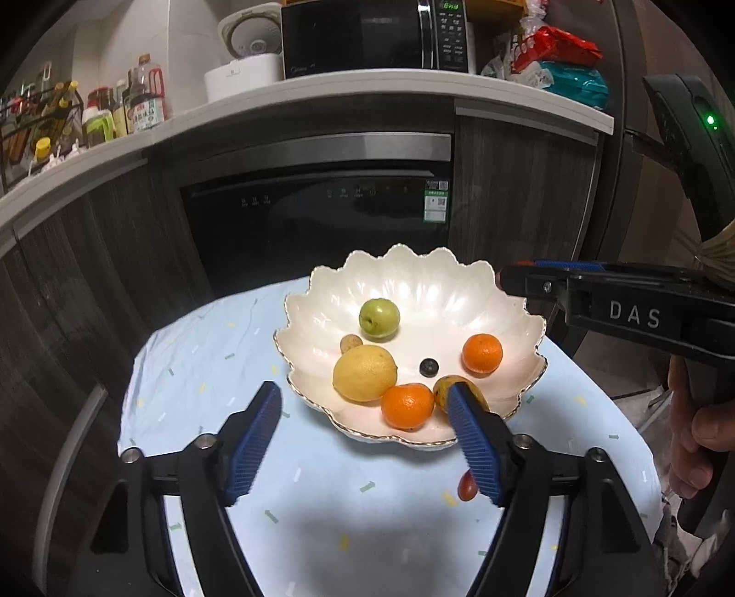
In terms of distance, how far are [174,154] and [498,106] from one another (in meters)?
0.661

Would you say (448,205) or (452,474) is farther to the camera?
(448,205)

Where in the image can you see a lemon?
(364, 373)

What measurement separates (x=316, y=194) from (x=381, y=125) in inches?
7.20

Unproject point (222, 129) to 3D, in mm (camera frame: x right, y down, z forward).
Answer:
(-281, -360, 421)

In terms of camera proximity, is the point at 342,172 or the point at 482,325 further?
the point at 342,172

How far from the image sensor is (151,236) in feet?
1.600

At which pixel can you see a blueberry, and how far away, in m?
(428, 367), 0.291 m

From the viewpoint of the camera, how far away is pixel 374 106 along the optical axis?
0.390m

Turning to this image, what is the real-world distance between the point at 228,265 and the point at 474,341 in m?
0.590

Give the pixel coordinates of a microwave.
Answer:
(372, 36)

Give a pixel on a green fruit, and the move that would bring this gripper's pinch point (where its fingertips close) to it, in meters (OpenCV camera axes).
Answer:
[378,318], offset (0.017, -0.027, 0.186)

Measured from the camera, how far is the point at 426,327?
1.161 ft

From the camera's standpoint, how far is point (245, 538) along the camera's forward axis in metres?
0.166

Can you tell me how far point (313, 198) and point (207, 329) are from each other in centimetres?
31.4

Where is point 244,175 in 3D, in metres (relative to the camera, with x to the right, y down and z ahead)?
(-0.242, -0.276, 0.488)

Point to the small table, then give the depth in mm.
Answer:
(321,514), 191 mm

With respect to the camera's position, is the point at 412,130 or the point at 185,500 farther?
the point at 412,130

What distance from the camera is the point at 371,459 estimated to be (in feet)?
0.764

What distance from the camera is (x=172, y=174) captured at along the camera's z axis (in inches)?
18.84

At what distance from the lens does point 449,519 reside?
0.591 ft

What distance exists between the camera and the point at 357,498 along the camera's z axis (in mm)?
203

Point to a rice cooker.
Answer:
(243, 60)
